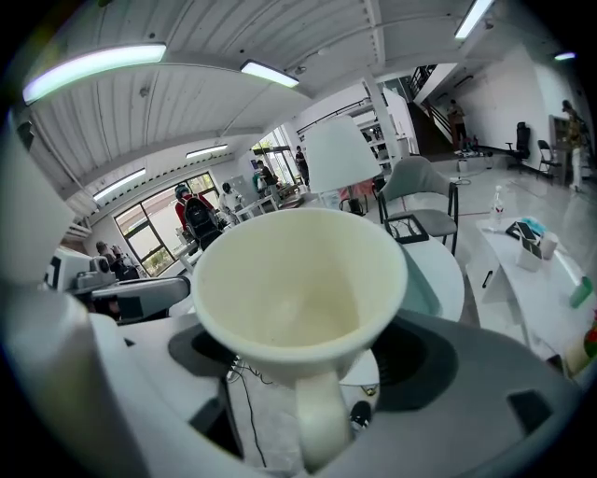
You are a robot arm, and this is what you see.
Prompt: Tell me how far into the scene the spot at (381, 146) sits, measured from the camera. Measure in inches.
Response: ~103.9 inches.

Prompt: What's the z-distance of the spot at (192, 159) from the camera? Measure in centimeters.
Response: ~322.5 centimeters.

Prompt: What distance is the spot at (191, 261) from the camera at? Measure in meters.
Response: ~1.591 meters.

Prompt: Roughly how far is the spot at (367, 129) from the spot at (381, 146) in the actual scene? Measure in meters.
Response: ~0.508 meters.

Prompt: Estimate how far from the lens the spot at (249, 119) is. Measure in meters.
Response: ~2.853 meters.

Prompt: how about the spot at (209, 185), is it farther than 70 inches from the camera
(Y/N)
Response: Y.

